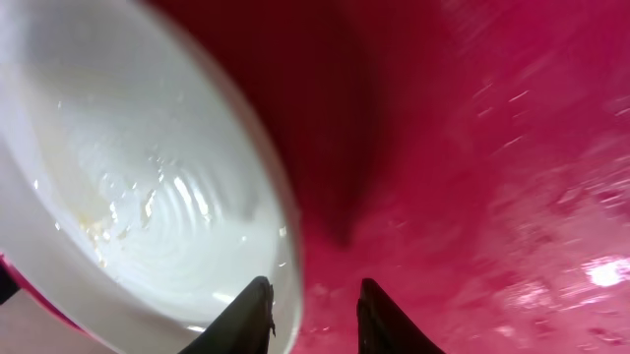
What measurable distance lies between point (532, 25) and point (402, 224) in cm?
6.0

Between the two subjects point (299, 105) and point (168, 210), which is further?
point (168, 210)

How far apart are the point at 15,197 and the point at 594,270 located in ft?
0.808

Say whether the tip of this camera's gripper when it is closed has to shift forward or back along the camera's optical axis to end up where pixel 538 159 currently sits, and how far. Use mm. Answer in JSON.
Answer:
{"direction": "back", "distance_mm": 18}

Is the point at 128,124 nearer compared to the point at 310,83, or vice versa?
the point at 310,83

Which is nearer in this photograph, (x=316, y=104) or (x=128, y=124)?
(x=316, y=104)

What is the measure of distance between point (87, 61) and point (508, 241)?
151 millimetres

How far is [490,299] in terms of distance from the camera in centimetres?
9.9

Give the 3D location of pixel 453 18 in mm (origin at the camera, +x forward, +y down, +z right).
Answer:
(71, -35, 32)

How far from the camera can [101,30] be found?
0.348 feet

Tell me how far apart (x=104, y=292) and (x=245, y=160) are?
14.0cm

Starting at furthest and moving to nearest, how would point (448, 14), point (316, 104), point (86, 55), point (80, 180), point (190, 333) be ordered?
point (190, 333)
point (80, 180)
point (86, 55)
point (316, 104)
point (448, 14)

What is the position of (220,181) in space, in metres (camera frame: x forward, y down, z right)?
(0.115, 0.002, -0.033)

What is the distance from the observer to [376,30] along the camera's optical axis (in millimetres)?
78

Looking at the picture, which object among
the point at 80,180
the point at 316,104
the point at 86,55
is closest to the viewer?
the point at 316,104

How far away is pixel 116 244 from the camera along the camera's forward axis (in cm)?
16.1

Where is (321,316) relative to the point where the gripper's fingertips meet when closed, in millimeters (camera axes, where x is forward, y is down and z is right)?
(37, 23, 4)

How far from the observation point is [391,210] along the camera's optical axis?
9.8 cm

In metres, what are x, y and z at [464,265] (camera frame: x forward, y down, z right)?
(0.097, 0.027, 0.046)

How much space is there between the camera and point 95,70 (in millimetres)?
115

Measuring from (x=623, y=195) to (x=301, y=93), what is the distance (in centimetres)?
8.3

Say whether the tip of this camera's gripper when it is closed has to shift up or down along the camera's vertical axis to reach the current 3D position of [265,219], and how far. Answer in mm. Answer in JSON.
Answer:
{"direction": "up", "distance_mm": 19}

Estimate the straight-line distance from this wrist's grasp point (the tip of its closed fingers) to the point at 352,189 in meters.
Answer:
0.034

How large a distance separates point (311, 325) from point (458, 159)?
0.096 m

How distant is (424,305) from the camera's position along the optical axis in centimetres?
10.9

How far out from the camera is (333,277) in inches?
4.72

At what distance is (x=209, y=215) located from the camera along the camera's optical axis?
12.5cm
